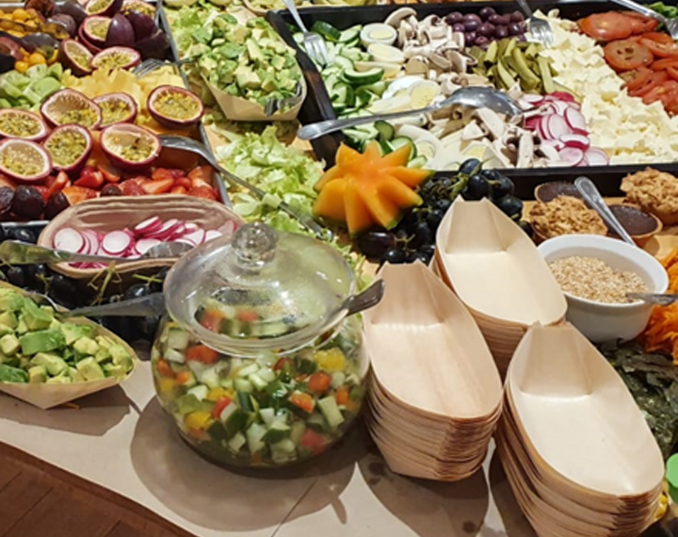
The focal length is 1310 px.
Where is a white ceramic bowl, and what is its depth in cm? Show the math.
Pixel: (601, 312)
Endpoints: (575, 235), (638, 333)
Size in pixels = √((638 − 575)² + (333 − 235)²) = 117 px
Real size ≈ 10.3 cm
Depth = focal length × real size ÷ size in pixels = 1310 × 10.3 ÷ 117 = 115.3 cm
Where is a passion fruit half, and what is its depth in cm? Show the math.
Pixel: (71, 109)
Endpoints: (42, 105), (101, 115)
Size in pixels = √((101 − 42)² + (115 − 105)²) = 60 px
Real size ≈ 6.4 cm
Depth = focal length × real size ÷ size in pixels = 1310 × 6.4 ÷ 60 = 139.7 cm
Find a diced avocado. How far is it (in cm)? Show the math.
Pixel: (41, 341)
Endpoints: (21, 344), (64, 338)
Size in pixels = √((64 − 21)² + (344 − 338)²) = 43 px
Real size ≈ 3.5 cm
Depth = focal length × real size ÷ size in pixels = 1310 × 3.5 ÷ 43 = 106.6 cm
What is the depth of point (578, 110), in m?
1.54
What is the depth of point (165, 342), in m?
1.01
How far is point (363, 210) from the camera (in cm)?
124.3
